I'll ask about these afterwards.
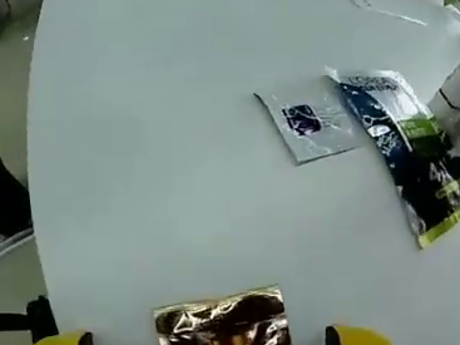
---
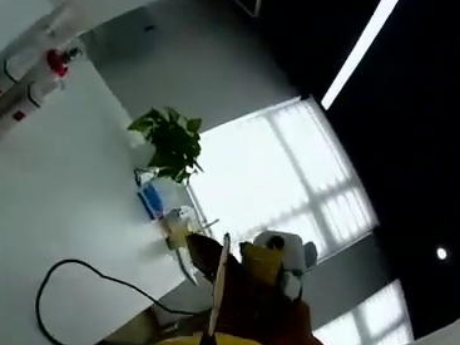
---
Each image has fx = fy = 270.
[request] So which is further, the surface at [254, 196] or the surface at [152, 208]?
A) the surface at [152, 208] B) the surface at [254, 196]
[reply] B
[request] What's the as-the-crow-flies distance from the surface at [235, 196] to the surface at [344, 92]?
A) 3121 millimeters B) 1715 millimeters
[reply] B
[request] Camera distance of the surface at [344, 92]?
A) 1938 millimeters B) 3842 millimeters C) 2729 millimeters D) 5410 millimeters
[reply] C
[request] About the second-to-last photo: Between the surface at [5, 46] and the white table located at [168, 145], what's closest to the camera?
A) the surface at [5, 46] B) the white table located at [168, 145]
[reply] B
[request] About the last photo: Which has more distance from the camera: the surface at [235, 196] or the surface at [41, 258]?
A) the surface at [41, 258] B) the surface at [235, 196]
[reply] B
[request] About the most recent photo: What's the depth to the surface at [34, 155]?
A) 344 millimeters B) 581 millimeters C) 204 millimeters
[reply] A
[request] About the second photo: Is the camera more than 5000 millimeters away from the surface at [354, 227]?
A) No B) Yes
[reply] A
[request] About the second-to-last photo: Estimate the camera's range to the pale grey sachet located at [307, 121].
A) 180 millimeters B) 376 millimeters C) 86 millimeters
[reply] A
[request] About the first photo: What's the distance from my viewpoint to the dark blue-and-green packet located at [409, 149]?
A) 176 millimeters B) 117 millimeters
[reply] A
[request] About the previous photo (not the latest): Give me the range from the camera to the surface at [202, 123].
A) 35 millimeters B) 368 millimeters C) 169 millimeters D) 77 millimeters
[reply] C
